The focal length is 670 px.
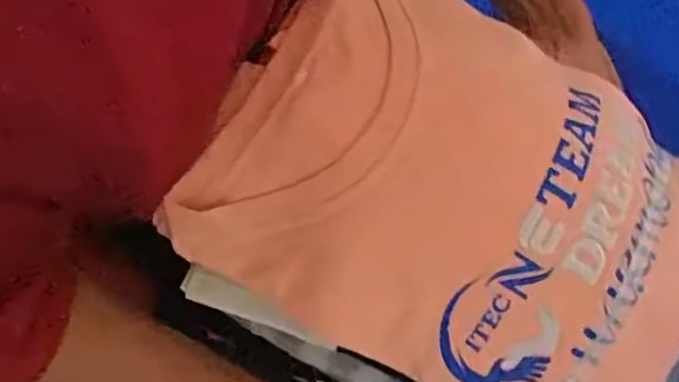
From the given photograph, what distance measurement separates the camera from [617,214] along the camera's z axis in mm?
385

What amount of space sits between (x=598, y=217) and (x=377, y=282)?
0.437ft

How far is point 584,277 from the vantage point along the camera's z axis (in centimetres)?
37.9

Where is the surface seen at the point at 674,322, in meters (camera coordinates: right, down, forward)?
(0.198, 0.077, 0.387)

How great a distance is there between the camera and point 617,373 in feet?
1.290

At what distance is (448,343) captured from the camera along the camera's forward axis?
385 mm

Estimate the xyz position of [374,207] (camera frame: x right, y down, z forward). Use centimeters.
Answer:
(2.0, 0.9, 37.7)

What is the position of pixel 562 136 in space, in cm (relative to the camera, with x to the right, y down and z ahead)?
(13.4, -3.2, 39.4)

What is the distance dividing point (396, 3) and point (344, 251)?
162 millimetres

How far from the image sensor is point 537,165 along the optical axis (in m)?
0.386

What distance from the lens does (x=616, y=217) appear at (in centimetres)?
38.3

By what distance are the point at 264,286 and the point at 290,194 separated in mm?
56

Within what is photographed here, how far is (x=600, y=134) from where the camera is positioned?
16.02 inches

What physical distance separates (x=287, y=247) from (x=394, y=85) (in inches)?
4.42

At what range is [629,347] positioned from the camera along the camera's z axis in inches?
15.19

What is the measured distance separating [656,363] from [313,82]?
0.861ft

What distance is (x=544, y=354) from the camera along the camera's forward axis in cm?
38.3

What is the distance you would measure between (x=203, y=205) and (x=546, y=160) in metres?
0.200
